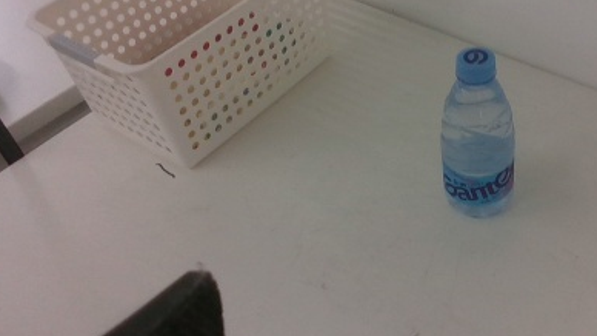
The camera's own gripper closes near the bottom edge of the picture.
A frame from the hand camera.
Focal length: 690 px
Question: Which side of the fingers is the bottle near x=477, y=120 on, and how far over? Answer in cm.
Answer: Looks like 5.6 cm to the right.

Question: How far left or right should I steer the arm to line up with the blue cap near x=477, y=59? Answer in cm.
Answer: Something like 5.2 cm to the right.

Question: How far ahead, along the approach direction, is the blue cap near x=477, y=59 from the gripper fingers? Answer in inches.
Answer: About 16.3 in, forward only.

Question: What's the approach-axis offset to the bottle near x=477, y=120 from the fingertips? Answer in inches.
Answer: 16.7 in.

